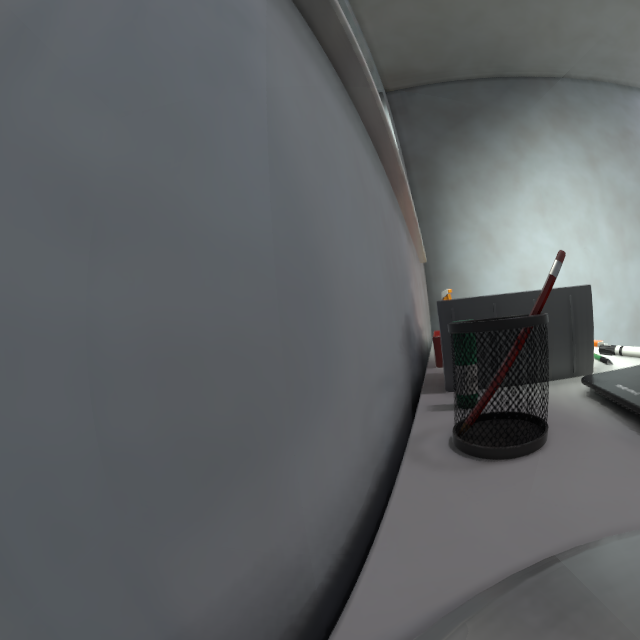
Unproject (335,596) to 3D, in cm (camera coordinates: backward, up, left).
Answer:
(-10.1, -13.4, -0.8)

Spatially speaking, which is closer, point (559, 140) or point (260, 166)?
point (260, 166)

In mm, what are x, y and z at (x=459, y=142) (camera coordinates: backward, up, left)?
(-1679, 1247, -980)

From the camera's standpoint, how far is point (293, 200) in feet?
0.35

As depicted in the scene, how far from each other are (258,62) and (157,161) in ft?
0.27

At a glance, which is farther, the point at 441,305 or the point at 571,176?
the point at 571,176

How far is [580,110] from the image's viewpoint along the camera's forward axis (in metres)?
1.25

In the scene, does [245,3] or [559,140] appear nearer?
[245,3]

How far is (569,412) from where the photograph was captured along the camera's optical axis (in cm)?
20.3

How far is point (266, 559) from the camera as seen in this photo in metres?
0.06

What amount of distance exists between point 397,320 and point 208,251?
29.0cm

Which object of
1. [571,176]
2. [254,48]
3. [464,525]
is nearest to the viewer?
[254,48]

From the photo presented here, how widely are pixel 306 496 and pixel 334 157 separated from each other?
7.08 inches

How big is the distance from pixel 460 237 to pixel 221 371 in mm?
1972

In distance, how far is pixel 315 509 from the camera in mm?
95

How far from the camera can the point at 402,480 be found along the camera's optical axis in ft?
0.56

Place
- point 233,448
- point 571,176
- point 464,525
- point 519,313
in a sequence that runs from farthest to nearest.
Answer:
point 571,176 > point 519,313 > point 464,525 > point 233,448

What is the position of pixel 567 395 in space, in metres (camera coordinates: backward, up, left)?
(-0.246, -0.085, -0.278)

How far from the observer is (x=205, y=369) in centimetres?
5.8

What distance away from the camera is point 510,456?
161mm

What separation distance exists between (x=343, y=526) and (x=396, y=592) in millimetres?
46

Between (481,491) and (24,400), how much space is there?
0.637 feet

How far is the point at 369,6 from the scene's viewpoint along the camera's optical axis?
1.02 meters
